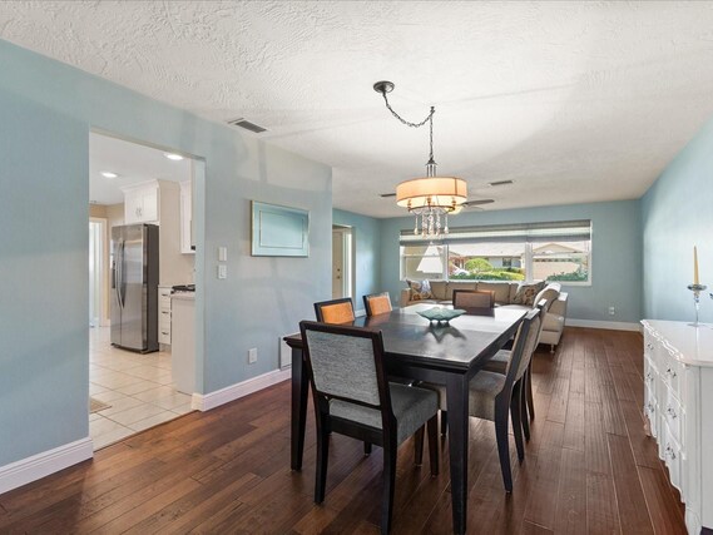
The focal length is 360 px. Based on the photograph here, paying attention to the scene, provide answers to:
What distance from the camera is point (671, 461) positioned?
66.8 inches

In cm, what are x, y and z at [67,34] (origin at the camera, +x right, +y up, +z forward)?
(-145, 117, 186)

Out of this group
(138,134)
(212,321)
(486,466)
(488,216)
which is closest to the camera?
(486,466)

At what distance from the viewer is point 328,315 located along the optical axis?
100 inches

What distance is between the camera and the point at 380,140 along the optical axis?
335 cm

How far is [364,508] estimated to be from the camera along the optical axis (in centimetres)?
170

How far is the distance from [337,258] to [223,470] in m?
6.45

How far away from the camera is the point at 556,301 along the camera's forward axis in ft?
15.6

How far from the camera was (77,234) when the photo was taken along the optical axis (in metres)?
2.20

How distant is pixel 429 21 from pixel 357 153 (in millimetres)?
2072

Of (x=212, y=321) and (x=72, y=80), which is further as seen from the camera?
(x=212, y=321)

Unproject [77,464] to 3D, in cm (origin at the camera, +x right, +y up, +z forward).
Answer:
(-162, -114, 214)

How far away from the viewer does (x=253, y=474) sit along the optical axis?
2.00 meters

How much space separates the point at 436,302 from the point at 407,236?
2371 millimetres

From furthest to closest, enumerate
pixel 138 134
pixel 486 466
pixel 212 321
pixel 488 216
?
pixel 488 216 > pixel 212 321 > pixel 138 134 > pixel 486 466

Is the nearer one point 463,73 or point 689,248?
point 463,73

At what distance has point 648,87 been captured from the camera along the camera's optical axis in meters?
2.24

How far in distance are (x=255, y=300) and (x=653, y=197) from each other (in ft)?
18.1

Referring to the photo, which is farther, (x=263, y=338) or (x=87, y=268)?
(x=263, y=338)

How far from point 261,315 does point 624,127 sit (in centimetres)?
357

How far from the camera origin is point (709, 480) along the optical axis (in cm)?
138

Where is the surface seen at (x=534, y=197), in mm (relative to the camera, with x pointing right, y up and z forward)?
(3023, 1188, 5899)

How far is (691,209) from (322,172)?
3.58 meters
